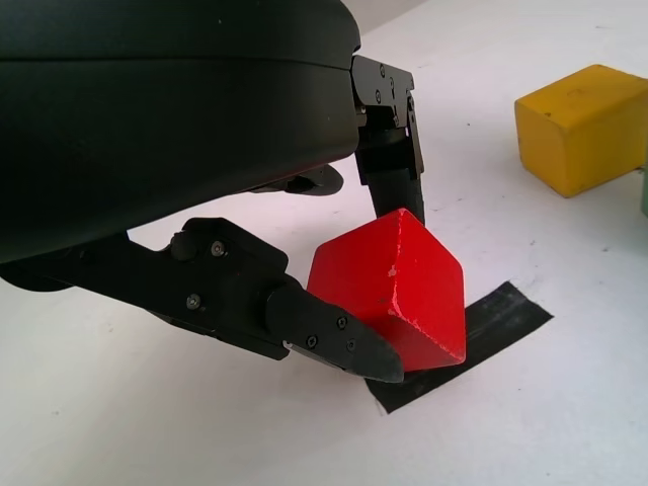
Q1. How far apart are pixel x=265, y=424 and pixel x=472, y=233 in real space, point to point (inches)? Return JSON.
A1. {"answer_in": 5.7}

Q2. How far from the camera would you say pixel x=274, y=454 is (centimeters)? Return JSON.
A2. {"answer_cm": 18.0}

